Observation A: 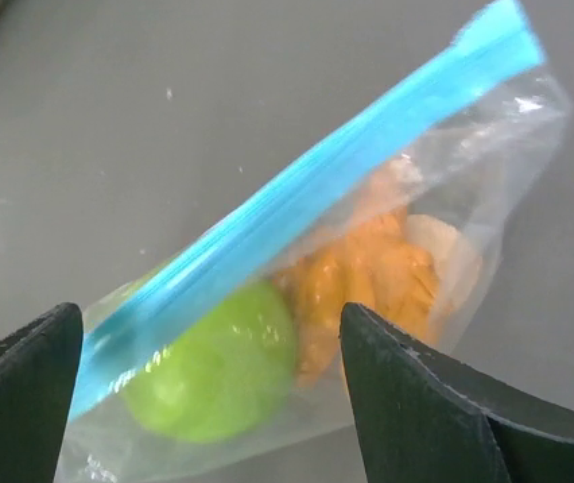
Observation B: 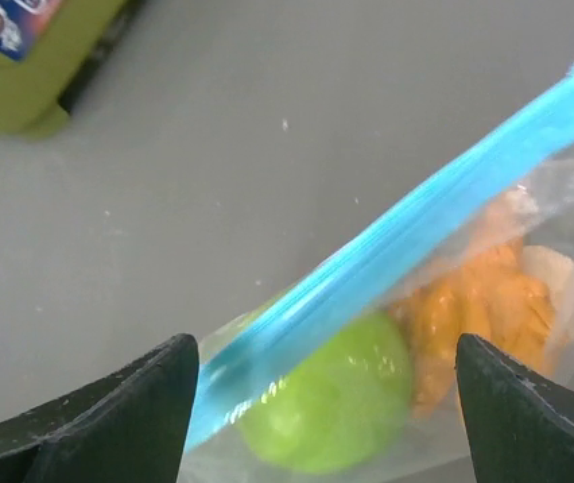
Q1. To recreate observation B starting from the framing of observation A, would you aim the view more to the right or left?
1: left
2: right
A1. 1

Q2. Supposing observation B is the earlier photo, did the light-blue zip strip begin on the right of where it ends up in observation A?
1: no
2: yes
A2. 2

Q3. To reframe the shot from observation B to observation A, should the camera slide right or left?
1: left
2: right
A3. 2

